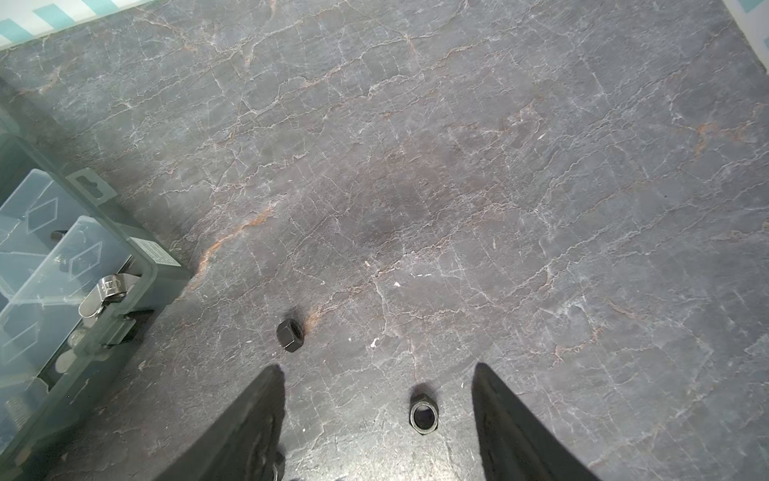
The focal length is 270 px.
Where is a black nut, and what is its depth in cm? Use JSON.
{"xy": [289, 329], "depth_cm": 20.6}
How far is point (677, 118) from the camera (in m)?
0.23
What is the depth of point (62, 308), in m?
0.22
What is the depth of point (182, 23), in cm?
30.2
